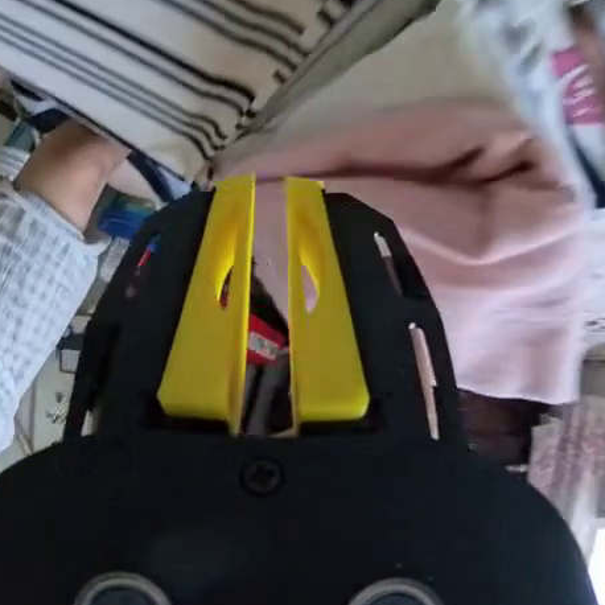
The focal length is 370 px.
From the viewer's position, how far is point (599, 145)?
470 millimetres

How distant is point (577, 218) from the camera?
273 millimetres

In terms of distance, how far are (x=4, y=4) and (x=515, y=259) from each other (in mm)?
788

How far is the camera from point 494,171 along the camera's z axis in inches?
11.40

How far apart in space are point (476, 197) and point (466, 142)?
51mm

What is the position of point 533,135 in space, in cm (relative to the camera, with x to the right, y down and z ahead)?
(19.6, -12.4, 25.5)

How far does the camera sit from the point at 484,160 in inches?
11.27

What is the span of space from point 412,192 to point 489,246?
0.09 m

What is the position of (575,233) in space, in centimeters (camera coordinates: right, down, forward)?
(24.7, -4.6, 28.4)

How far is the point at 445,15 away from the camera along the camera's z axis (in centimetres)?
25.6

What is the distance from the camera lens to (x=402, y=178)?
348 mm

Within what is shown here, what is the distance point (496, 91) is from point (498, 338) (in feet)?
0.95

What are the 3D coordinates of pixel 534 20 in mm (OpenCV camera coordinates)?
(294, -308, 309)

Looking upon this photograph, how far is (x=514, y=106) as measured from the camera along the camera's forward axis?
0.26m

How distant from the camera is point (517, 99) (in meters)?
0.26

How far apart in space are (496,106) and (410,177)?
10.8cm

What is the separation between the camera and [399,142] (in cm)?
32.2
